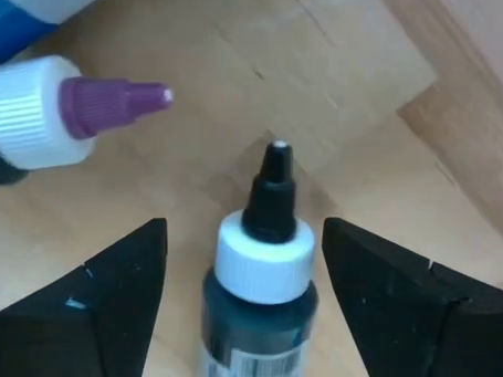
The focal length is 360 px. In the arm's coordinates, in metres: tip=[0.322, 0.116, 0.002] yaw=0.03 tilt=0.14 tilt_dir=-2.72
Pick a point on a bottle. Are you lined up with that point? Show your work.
Bottle: pixel (261, 300)
Going straight down, the gripper lands at: (254, 238)
Gap right in the image ≈ 0.003 m
Gap up in the image ≈ -0.006 m
Image right, in the arm's axes = (cos(yaw), sin(yaw)) = (cos(0.03), sin(0.03)) = (1.000, 0.030)
Image up, in the arm's axes = (-sin(yaw), cos(yaw)) = (-0.030, 1.000)
Move = gap right × image right + gap up × image up = 0.003 × (1.000, 0.030) + (-0.006) × (-0.030, 1.000) = (0.003, -0.006) m
Target = tip + move = (0.322, 0.116) + (0.003, -0.006) = (0.325, 0.110) m
Distance to move = √(0.003² + (-0.006)²) = 0.007 m
Lined up (within 0.02 m)? 0.007 < 0.02, so yes
